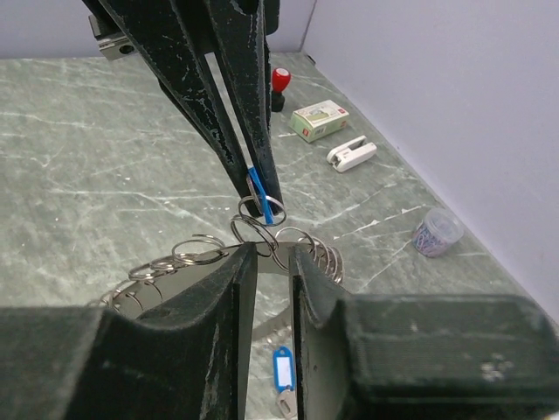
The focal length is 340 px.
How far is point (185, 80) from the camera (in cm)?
10.7
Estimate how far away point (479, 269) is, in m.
0.552
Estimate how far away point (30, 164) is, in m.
0.451
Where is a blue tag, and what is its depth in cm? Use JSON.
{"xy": [284, 372], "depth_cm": 37.0}
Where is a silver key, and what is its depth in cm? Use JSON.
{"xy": [286, 400], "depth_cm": 35.4}
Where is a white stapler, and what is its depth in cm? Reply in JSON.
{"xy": [354, 152], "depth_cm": 61.1}
